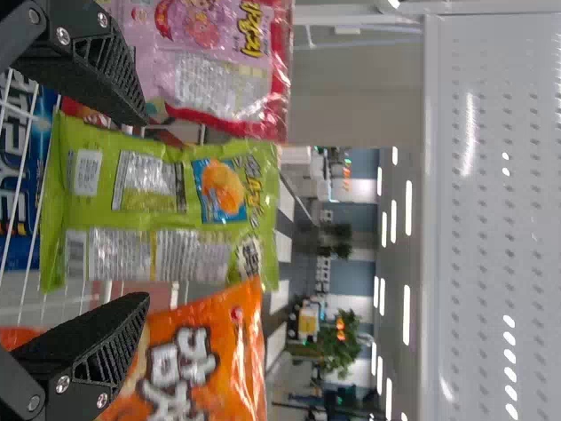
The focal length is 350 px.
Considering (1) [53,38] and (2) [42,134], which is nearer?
(1) [53,38]

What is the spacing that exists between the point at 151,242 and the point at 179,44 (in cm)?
18.8

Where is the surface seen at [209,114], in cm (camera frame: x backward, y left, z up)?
(-36.0, 7.3, 10.0)

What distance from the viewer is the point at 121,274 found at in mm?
319

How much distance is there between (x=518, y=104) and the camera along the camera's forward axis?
347mm

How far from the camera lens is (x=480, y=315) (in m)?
0.329

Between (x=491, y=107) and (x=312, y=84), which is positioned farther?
(x=312, y=84)

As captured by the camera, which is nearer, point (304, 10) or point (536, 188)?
point (536, 188)

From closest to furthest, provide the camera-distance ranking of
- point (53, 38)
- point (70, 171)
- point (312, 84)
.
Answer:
1. point (53, 38)
2. point (70, 171)
3. point (312, 84)

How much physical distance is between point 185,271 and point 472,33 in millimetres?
387

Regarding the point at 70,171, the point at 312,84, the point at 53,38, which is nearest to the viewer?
the point at 53,38

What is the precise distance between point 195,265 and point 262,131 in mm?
162

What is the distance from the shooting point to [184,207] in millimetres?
331

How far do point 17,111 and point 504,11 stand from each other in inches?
19.62

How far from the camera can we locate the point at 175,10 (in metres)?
0.325

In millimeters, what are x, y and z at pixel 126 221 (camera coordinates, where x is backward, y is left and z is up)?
(-310, 136, -10)

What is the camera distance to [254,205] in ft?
1.214

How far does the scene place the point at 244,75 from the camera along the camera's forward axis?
36.0cm

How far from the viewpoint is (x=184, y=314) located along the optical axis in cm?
31.0

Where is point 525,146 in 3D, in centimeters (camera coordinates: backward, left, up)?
(-34.1, -24.3, 6.4)

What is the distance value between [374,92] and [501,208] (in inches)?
56.22

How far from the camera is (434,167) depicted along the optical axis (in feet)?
1.156

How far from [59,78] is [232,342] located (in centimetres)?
26.8
